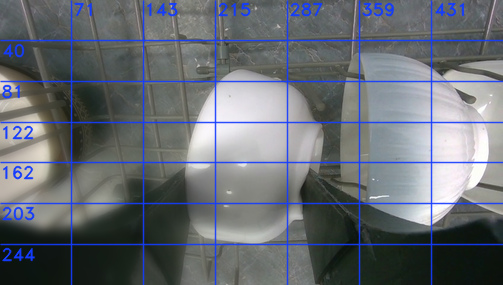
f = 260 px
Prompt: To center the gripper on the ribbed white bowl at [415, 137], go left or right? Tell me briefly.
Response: Going by the photo, right.

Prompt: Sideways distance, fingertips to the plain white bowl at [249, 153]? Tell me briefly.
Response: Close to 0.1 centimetres to the right.

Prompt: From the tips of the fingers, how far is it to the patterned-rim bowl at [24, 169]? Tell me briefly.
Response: roughly 15.7 centimetres

